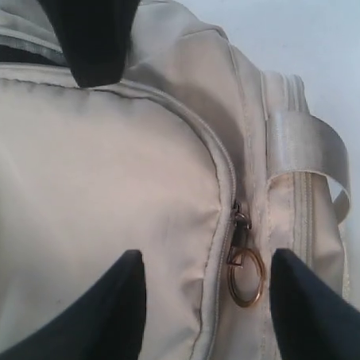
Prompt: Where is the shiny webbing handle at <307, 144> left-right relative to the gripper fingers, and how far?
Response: It comes to 0.053 meters right.

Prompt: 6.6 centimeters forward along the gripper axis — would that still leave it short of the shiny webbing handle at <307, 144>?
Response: yes

